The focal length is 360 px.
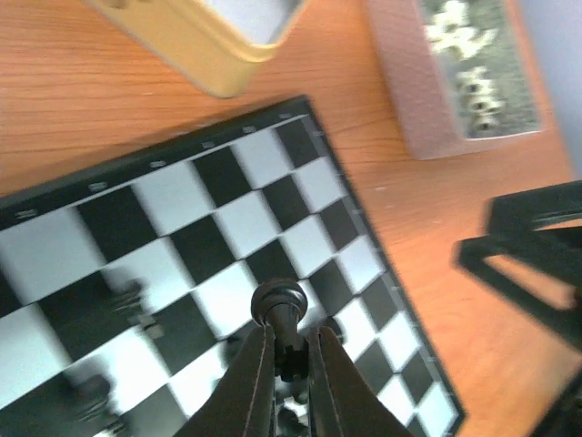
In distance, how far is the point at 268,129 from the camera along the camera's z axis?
0.233 meters

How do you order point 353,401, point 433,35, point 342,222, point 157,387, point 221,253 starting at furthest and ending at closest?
point 433,35 > point 342,222 > point 221,253 > point 157,387 > point 353,401

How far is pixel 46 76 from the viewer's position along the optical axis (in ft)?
0.606

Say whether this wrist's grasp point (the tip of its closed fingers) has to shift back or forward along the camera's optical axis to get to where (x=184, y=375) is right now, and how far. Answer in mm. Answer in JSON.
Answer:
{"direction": "forward", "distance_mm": 81}

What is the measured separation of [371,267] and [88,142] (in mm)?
196

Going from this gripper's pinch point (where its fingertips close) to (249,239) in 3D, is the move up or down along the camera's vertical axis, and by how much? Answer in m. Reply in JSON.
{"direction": "up", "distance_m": 0.023}

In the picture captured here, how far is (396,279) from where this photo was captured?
0.269 metres

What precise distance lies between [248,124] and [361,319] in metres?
0.150

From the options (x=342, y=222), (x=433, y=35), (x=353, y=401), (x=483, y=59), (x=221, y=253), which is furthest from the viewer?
(x=483, y=59)

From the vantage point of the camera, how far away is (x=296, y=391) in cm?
19.8

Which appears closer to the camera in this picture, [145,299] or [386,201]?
[145,299]

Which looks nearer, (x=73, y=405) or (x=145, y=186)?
(x=73, y=405)

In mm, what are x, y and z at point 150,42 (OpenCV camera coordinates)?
(-83, -106, 212)

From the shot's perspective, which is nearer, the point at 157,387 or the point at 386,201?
the point at 157,387

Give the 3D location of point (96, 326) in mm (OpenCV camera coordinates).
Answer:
(-87, 49, 160)

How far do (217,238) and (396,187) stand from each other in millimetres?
182

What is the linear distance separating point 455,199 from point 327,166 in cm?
17.6

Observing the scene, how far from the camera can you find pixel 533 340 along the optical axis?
38.7cm

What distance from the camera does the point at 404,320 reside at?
265 mm

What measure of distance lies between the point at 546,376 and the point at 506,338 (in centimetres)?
8.3

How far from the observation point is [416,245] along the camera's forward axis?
0.312 metres

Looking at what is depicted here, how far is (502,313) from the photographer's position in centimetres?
36.6

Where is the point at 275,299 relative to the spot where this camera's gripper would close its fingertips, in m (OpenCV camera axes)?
(-0.005, -0.010, 0.015)

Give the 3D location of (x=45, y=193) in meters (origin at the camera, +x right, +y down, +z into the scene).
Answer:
(-0.110, -0.012, 0.160)

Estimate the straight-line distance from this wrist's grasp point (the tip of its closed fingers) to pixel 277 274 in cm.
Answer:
12.1

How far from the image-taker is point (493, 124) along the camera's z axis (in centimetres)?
39.7

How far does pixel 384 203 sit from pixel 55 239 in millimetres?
236
